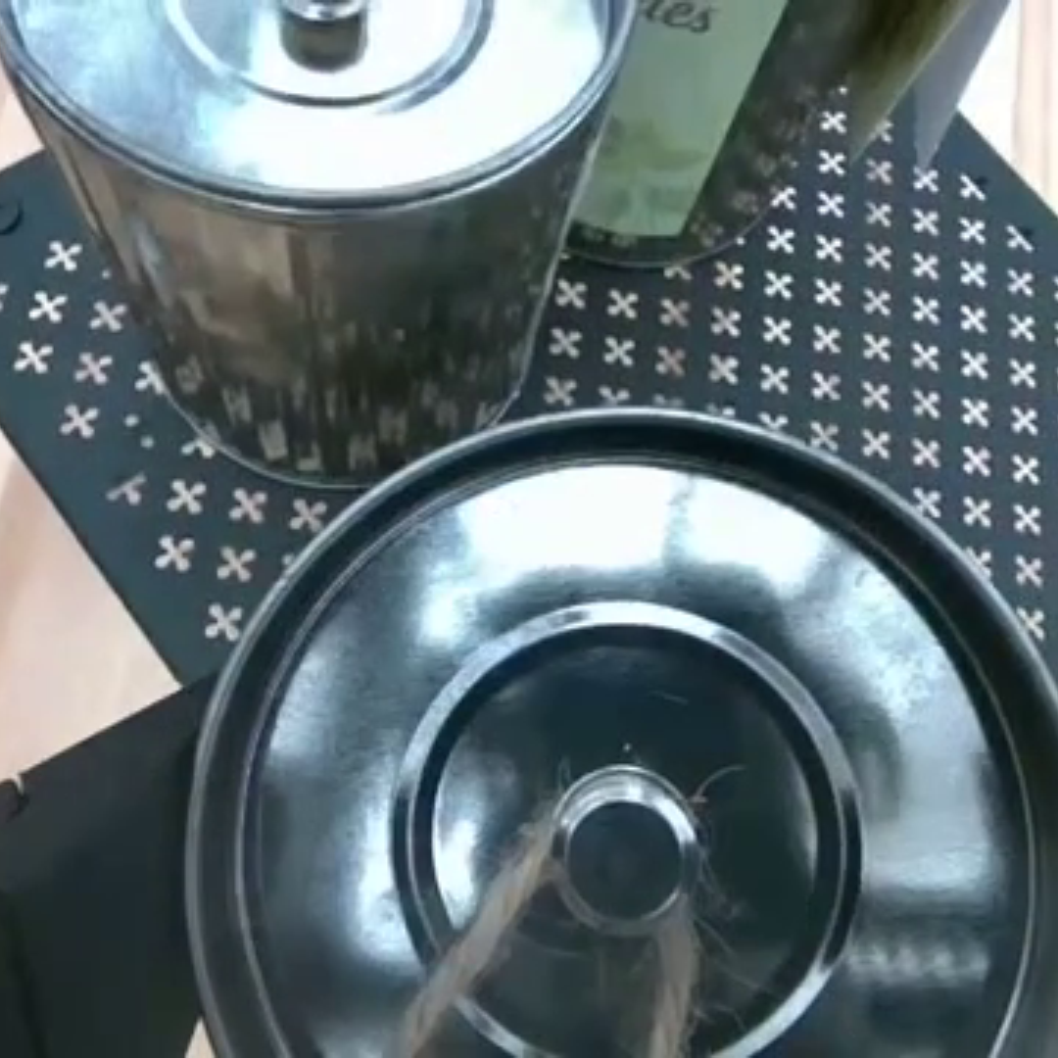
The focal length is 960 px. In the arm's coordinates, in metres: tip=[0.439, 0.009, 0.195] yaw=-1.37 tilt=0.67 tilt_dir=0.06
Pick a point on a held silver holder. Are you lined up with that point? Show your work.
Held silver holder: pixel (642, 794)
Spot straight below the gripper: (608, 698)
Gap right in the image ≈ -0.001 m
Gap up in the image ≈ -0.012 m
Image right, in the arm's axes = (cos(yaw), sin(yaw)) = (cos(-1.37), sin(-1.37)) = (0.199, -0.980)
Image up, in the arm's axes = (-sin(yaw), cos(yaw)) = (0.980, 0.199)
Move = gap right × image right + gap up × image up = -0.001 × (0.199, -0.980) + (-0.012) × (0.980, 0.199) = (-0.012, -0.001) m
Goal = tip + move = (0.439, 0.009) + (-0.012, -0.001) = (0.427, 0.008) m
Length of the move = √((-0.012)² + (-0.001)²) = 0.012 m
Lined up (within 0.02 m)? 0.012 < 0.02, so yes
